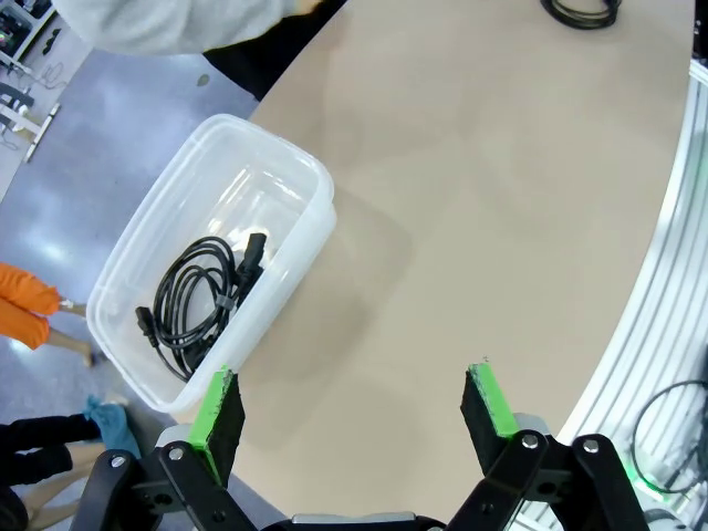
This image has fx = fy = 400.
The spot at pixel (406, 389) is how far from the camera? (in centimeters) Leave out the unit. 44.8
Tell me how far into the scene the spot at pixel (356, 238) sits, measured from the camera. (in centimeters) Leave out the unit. 50.2
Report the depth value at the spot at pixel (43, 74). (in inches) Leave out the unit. 99.9
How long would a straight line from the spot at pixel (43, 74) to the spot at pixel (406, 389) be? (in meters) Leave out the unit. 4.064
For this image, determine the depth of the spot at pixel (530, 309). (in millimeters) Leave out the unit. 434
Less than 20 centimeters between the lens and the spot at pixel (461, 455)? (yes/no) no
